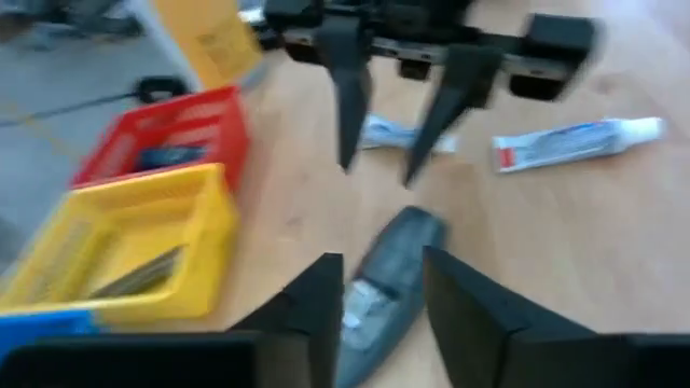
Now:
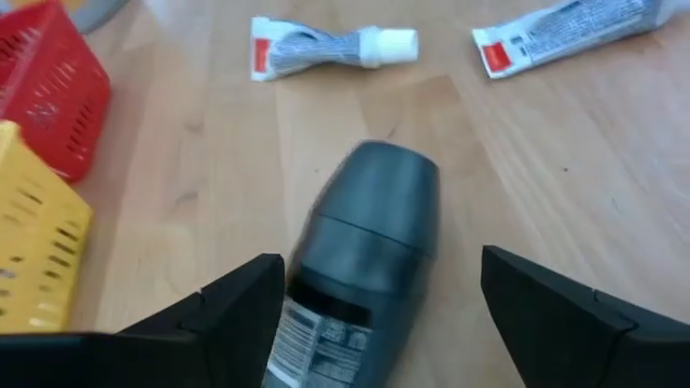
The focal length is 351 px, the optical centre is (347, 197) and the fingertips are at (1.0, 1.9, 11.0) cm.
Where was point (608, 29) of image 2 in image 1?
[580, 151]
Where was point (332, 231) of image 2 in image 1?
[383, 250]
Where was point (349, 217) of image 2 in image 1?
[393, 244]
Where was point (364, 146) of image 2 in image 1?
[406, 210]
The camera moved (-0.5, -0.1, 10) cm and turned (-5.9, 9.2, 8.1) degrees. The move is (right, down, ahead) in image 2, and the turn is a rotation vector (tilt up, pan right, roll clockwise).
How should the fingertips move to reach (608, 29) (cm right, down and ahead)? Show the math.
In image 1: (580, 151)
Lens distortion: small
With the camera's turn undone = (580, 151) rotated by (5.9, -9.2, -8.1) degrees = (500, 92)
Shift in x = 500 - 608 = -108 px
Pixels from centre = 500 - 347 = 153 px
Depth = (focal length * move right - pixels from centre * move ahead) / shift = (351 * (-0.5) - 153 * 10) / (-108) = (-175.5 - 1530) / (-108) = -1705.5 / (-108) = 15.8 cm
Right of the camera: about 11.9 cm
Down from the camera: about -7.7 cm
Offset = (right, down, depth) - fingertips = (11.9, -7.7, 15.8) - (1.0, 1.9, 11.0) = (10.9, -9.6, 4.8) cm
Between the fingers? no
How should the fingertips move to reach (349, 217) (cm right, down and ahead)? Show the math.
In image 1: (393, 244)
Lens distortion: small, but the parallax is too slight for a reliable depth
Depth: about 10.8 cm
Right of the camera = (x - centre x) * depth / focal length = (349 - 347) * 10.8 / 351 = 0.1 cm
Down from the camera = (y - centre y) * depth / focal length = (217 - 197) * 10.8 / 351 = 0.6 cm
Offset = (right, down, depth) - fingertips = (0.1, 0.6, 10.8) - (1.0, 1.9, 11.0) = (-0.9, -1.3, -0.2) cm
Between the fingers? maybe
